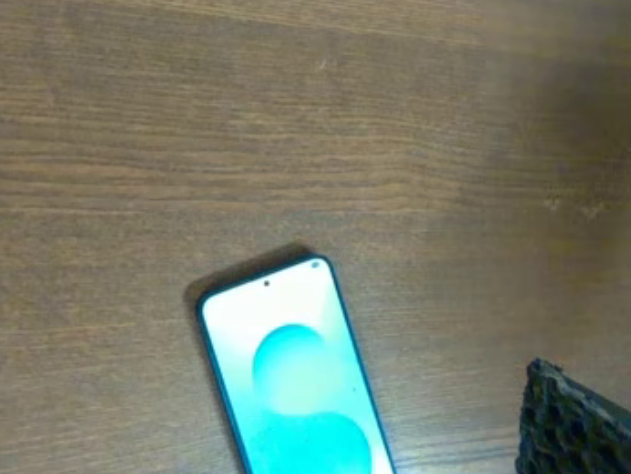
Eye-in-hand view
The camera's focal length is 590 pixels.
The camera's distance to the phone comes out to 30 cm.
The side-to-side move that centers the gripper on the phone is 2 cm to the right.
